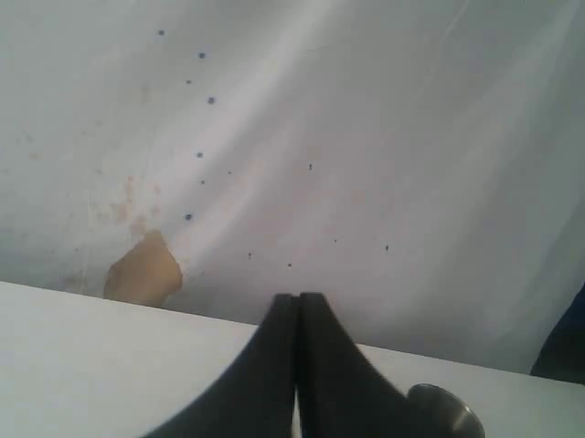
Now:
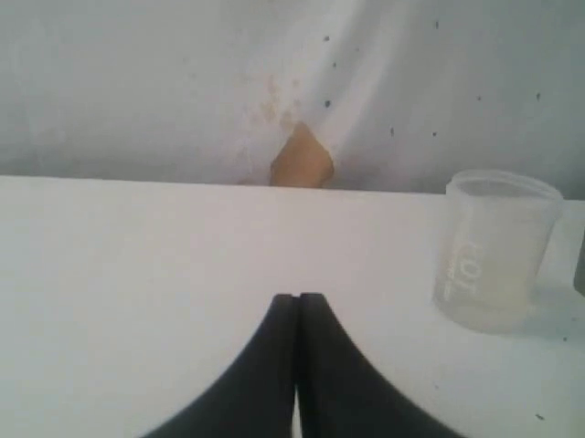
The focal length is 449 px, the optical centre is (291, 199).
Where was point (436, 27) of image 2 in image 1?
[308, 171]
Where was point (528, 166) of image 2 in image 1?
[368, 308]
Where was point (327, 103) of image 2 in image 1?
[188, 216]
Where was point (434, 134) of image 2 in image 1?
[289, 265]
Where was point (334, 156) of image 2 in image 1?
[184, 270]
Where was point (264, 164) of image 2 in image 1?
[103, 265]
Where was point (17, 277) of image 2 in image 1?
out of view
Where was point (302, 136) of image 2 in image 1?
[153, 244]
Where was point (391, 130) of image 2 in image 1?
[249, 254]
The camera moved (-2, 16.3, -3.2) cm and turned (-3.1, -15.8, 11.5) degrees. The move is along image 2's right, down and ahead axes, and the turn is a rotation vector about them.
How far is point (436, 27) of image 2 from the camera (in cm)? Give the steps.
Match in image 1: (308, 171)
Lens distortion: small
Corrected for the turn = (308, 171) rotated by (3.1, 15.8, -11.5) degrees = (427, 129)
Disparity in y = 129 − 27 = 102 px
Pixels from centre = 129 − 199 = -70 px
Depth = (focal length × move down − pixels from centre × move ahead) ÷ disparity = (449 × 16.3 − (-70) × (-3.2)) ÷ 102 = (7318.7 − 224) ÷ 102 = 7094.7 ÷ 102 = 69.6 cm
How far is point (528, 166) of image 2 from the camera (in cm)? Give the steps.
Match in image 1: (368, 308)
Lens distortion: small
Corrected for the turn = (368, 308) rotated by (3.1, 15.8, -11.5) degrees = (523, 260)
Disparity in y = 260 − 166 = 94 px
Pixels from centre = 260 − 199 = 61 px
Depth = (focal length × move down − pixels from centre × move ahead) ÷ disparity = (449 × 16.3 − 61 × (-3.2)) ÷ 94 = (7318.7 − (-195.2)) ÷ 94 = 7513.9 ÷ 94 = 79.9 cm
